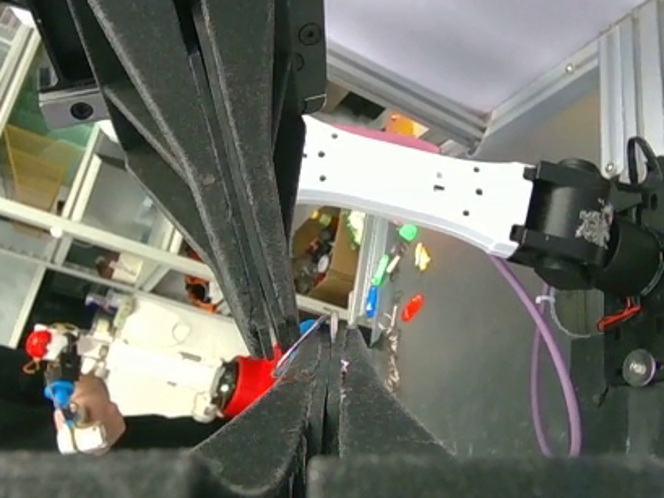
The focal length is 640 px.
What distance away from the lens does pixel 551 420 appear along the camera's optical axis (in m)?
0.57

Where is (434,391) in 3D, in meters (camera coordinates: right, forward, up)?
(0.121, 0.750, -0.169)

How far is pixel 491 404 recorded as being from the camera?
2.144ft

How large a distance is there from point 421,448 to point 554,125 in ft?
2.30

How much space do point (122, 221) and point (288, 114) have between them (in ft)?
7.69

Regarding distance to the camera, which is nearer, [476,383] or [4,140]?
[476,383]

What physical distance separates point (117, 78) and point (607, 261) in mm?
425

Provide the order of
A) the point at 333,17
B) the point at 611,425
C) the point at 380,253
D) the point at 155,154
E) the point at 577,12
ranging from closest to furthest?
the point at 155,154
the point at 611,425
the point at 577,12
the point at 333,17
the point at 380,253

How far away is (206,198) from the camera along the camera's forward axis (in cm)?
12.9

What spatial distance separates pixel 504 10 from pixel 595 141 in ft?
0.57

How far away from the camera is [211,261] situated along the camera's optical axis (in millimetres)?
152

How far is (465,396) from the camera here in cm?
69.7

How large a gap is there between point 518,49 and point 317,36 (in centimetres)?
62.6

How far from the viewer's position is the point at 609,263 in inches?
19.09

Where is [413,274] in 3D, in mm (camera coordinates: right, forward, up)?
(113, 879, -36)

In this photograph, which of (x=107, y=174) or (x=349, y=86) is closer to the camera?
(x=349, y=86)

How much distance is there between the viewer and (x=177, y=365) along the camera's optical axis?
1.09 meters

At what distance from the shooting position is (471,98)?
0.82 m

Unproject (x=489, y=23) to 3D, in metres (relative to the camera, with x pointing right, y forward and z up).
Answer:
(0.176, 0.704, 0.252)

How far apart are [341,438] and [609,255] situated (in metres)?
0.46

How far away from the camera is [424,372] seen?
0.78 m

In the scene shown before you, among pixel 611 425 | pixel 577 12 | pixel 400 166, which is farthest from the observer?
pixel 577 12

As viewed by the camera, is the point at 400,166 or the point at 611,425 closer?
the point at 400,166
